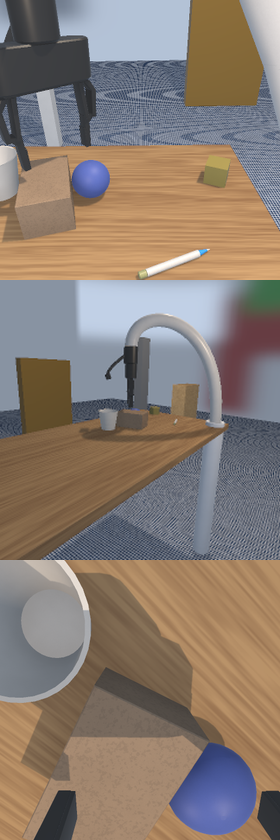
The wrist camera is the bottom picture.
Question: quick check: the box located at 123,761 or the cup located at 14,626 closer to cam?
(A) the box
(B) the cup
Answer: A

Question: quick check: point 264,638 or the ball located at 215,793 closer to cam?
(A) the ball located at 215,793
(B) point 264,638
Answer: A

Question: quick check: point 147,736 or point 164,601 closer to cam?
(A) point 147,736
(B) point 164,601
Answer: A

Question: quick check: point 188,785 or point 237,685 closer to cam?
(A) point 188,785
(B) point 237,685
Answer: A

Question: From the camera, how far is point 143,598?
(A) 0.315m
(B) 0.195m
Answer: B

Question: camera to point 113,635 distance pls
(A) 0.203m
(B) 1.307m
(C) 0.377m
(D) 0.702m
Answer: A

